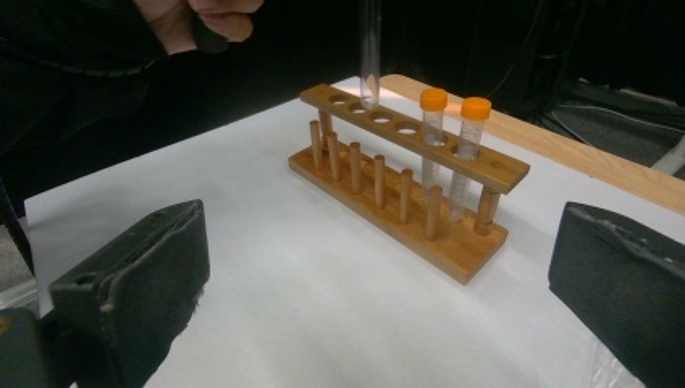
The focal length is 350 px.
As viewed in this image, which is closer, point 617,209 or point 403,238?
point 403,238

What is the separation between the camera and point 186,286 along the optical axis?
79 mm

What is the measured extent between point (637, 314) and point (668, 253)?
0.012m

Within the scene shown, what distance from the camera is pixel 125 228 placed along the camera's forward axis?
363 millimetres

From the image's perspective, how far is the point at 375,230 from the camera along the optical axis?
339 mm

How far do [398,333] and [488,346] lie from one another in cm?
6.3

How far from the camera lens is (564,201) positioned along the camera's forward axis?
355 millimetres

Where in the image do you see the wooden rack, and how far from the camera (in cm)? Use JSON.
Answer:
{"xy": [407, 183], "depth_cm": 29.1}

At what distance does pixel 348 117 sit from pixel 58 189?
36.5cm

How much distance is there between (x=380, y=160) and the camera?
0.304 metres

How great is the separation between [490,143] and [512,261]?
19.0 centimetres

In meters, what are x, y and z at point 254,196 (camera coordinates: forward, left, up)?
(0.390, 0.096, -0.002)

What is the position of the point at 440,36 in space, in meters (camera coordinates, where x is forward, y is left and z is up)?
(1.498, -0.426, 0.678)

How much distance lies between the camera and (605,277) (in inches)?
2.77

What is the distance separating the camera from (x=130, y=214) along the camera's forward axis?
379 millimetres

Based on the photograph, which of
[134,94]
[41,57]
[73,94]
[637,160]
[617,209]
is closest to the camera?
[41,57]

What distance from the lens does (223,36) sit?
0.809ft

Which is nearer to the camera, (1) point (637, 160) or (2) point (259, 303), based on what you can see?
(2) point (259, 303)
